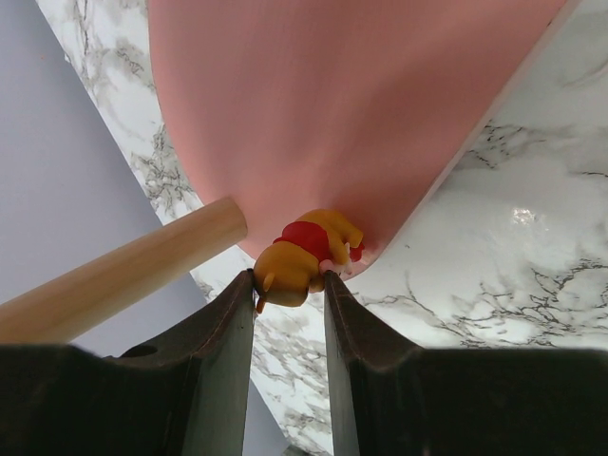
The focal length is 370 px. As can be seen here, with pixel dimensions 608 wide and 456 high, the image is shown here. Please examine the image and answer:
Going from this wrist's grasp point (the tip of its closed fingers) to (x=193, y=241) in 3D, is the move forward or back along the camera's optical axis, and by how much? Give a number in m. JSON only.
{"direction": "forward", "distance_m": 0.060}

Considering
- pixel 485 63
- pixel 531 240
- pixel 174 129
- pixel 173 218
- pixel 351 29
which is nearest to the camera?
pixel 485 63

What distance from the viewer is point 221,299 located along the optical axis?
0.110m

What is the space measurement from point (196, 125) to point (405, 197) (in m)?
0.138

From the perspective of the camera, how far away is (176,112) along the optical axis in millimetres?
228

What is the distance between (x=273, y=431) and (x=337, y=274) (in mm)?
420

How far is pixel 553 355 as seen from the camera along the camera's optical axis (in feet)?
0.109

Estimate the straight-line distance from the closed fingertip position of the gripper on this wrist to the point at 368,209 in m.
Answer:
0.043

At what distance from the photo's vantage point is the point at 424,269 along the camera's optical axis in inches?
7.41

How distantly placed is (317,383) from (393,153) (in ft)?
0.848

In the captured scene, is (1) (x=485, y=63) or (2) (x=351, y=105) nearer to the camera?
(1) (x=485, y=63)

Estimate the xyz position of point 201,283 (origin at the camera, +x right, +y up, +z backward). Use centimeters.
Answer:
(-11.9, -5.8, -42.3)

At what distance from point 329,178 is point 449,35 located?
0.074m

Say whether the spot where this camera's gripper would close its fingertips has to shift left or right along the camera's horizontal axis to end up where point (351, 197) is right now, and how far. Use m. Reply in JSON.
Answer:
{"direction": "right", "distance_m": 0.026}

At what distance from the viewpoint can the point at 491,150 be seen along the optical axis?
13.9 centimetres

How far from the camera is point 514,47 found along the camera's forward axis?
0.095 metres

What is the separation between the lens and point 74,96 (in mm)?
416

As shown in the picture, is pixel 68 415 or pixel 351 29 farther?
pixel 351 29

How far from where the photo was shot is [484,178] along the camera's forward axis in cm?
14.5

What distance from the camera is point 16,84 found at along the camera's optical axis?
15.33 inches

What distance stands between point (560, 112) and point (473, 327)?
107mm

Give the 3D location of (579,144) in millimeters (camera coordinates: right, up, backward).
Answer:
(88, 28, -119)

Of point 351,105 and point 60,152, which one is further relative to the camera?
point 60,152

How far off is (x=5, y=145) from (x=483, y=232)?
17.61 inches

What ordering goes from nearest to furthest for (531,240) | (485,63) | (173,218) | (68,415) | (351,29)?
(68,415)
(485,63)
(351,29)
(531,240)
(173,218)

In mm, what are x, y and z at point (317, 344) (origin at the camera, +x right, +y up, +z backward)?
(9, -90, -300)

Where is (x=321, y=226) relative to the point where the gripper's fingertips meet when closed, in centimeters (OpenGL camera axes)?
(1.2, 2.1, -0.1)
